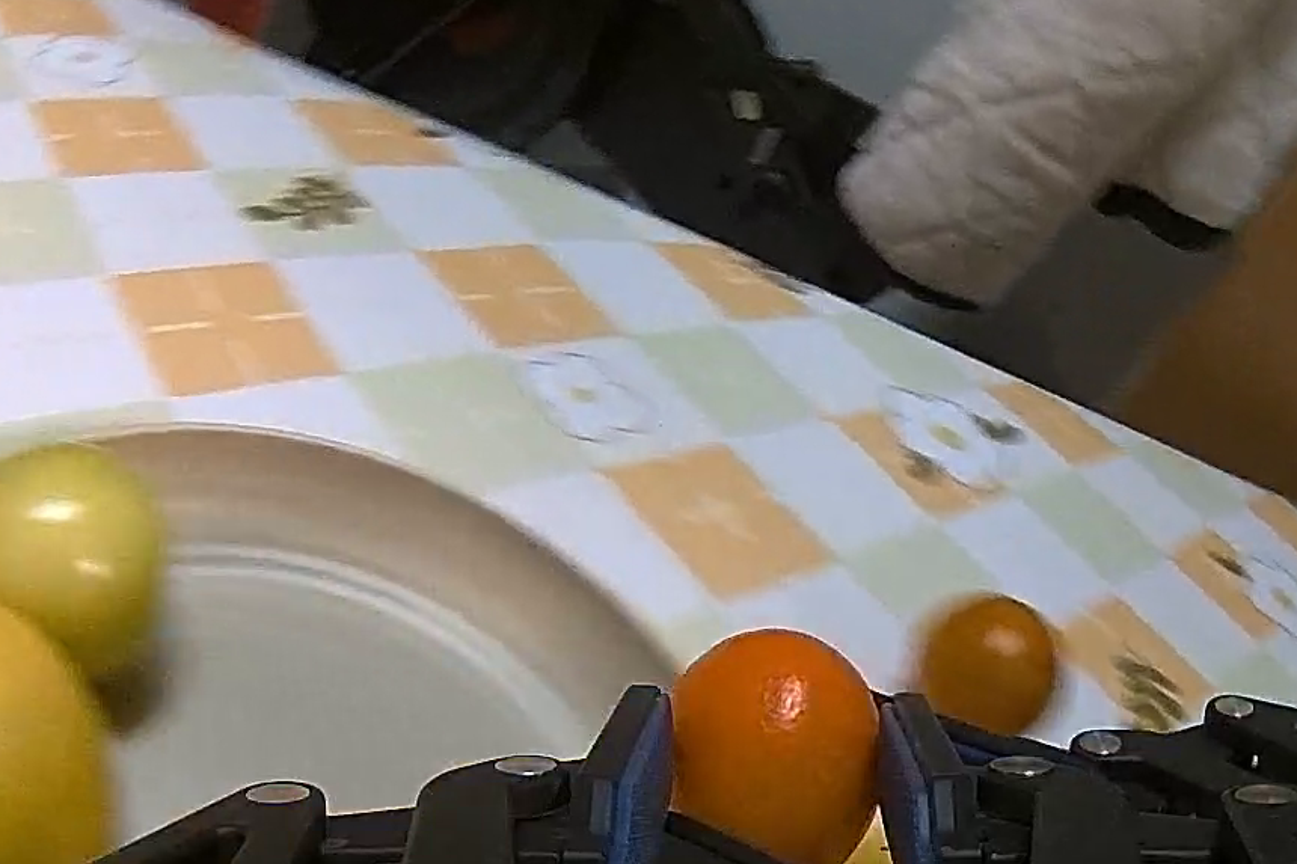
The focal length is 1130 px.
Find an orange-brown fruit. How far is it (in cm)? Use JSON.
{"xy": [993, 662], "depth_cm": 28.9}
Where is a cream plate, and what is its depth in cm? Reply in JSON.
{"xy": [374, 625], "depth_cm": 23.8}
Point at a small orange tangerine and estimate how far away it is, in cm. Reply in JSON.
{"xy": [777, 748], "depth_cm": 15.0}
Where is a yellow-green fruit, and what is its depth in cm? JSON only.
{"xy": [58, 549], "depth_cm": 17.2}
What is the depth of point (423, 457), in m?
0.297
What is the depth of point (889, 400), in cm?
44.2
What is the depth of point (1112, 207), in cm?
87.1
